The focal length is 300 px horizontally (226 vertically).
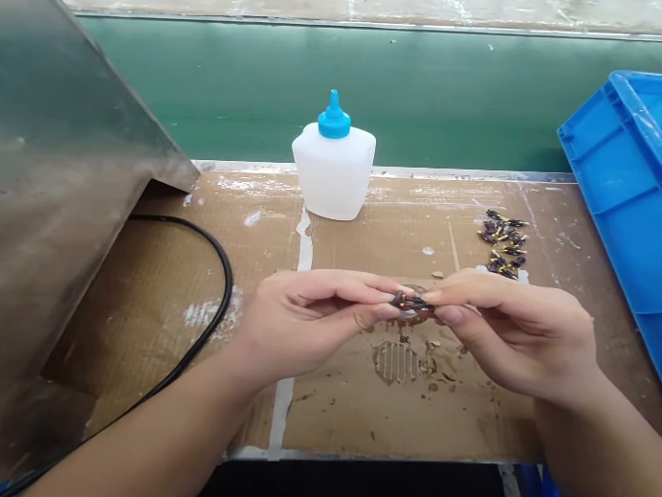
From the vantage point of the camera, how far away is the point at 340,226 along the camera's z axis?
386 millimetres

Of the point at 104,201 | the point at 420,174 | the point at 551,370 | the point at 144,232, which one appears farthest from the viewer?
the point at 420,174

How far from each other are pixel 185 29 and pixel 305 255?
2.565 ft

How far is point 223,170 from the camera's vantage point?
17.31 inches

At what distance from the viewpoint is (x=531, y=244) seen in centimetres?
37.1

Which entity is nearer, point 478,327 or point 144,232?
point 478,327

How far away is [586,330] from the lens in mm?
172

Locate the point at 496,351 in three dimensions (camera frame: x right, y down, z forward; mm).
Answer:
(101, 82, 184)

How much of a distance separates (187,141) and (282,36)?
1.455 feet

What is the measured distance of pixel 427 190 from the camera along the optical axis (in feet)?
1.348

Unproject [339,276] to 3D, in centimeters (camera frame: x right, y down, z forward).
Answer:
(0.6, 2.5, 20.8)

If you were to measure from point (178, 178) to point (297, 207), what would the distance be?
15.6cm

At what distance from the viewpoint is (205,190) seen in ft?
1.377

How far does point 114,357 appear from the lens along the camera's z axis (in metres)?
0.327

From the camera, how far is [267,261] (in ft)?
1.205

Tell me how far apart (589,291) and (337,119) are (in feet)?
1.245

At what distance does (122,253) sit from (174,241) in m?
0.060

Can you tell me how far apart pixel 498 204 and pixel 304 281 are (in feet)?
1.107

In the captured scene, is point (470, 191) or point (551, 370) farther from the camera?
point (470, 191)

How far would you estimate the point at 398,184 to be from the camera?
1.372ft

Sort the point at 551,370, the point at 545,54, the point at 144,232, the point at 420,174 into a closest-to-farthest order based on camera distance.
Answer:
the point at 551,370, the point at 144,232, the point at 420,174, the point at 545,54

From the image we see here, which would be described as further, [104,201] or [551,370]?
[104,201]

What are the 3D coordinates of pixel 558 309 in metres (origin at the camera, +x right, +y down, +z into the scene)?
(0.132, 0.047, 0.171)
